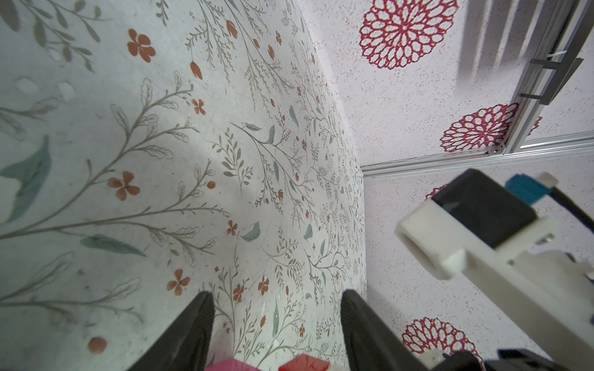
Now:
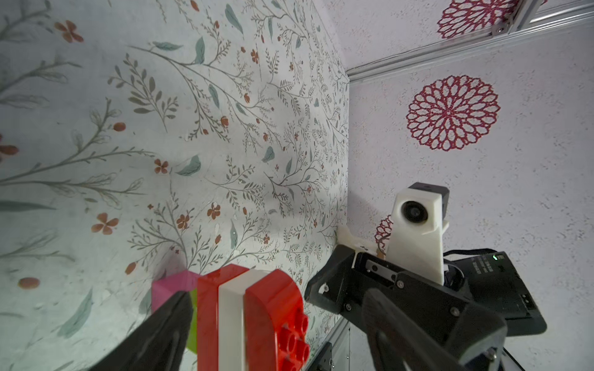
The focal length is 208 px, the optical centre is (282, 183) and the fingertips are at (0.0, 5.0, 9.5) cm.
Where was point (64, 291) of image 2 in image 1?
[122, 363]
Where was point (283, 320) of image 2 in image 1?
out of view
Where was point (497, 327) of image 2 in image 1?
out of view
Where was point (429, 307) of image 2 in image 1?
out of view
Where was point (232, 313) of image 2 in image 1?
out of view
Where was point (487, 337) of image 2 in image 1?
out of view
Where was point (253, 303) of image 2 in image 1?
out of view
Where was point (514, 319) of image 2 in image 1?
out of view
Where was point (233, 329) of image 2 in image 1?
out of view
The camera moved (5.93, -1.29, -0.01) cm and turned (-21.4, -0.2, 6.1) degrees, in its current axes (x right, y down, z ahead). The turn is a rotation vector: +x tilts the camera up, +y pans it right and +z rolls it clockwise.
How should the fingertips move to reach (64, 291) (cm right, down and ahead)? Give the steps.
In image 1: (122, 363)
Lens distortion: small
Without the rotation = (122, 363) rotated by (21.4, 0.2, -6.1) degrees = (168, 268)
Parallax in x = 168 − 64 = 104 px
Pixels from centre = 168 − 282 = -114 px
Depth = (focal length × move right − pixels from centre × move ahead) / parallax = (208 × 5.93 − (-114) × (-0.01)) / 104 = (1233.44 − 1.14) / 104 = 1232.3 / 104 = 11.8 cm
Right of the camera ≈ -12.4 cm
Down from the camera ≈ 5.7 cm
From the fingertips = (right, down, depth) − fingertips = (-12.4, 5.7, 11.8) − (0.0, 5.0, 9.5) = (-12.4, 0.7, 2.3) cm
Is that point where the fingertips would close? no
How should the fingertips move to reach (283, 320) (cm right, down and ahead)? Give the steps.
In image 1: out of view, so can't triangulate
Depth ≈ 11.2 cm
Right of the camera ≈ 0.1 cm
Down from the camera ≈ 6.9 cm
From the fingertips = (right, down, depth) − fingertips = (0.1, 6.9, 11.2) − (0.0, 5.0, 9.5) = (0.1, 1.9, 1.7) cm
Is that point where the fingertips would close? no
